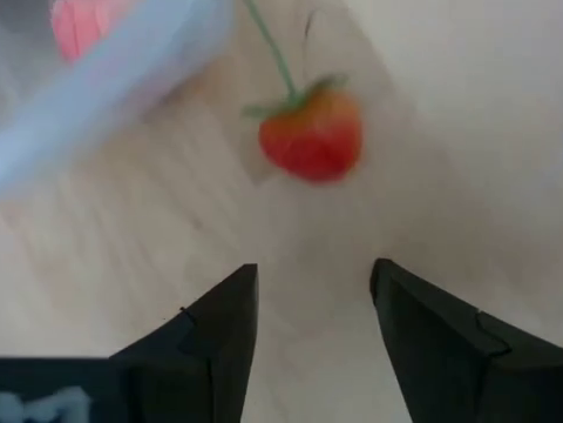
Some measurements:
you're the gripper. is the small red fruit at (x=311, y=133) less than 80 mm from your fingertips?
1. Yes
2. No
1
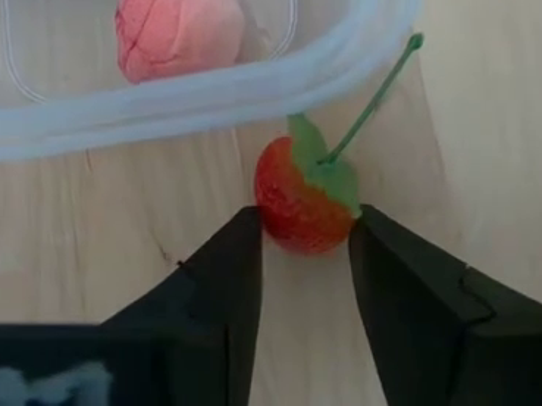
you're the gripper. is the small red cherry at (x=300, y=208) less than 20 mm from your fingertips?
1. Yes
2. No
1
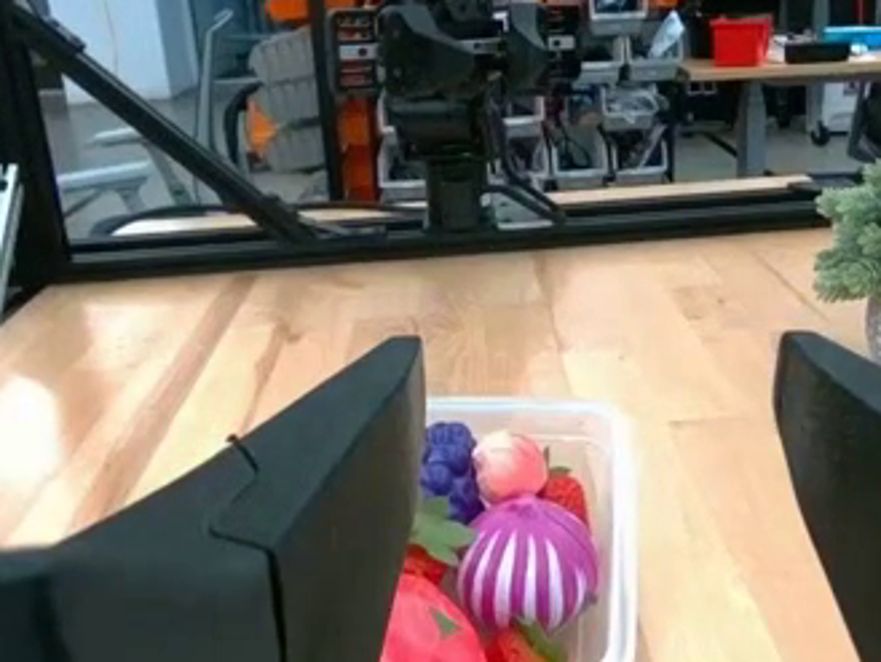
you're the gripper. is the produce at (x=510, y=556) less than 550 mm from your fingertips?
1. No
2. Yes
2
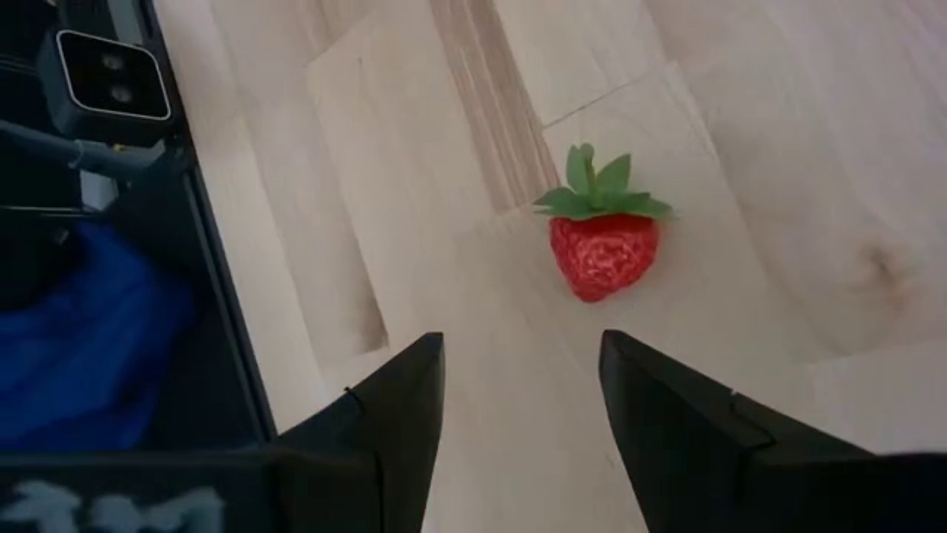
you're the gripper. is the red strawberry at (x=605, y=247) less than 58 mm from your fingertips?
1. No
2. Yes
2
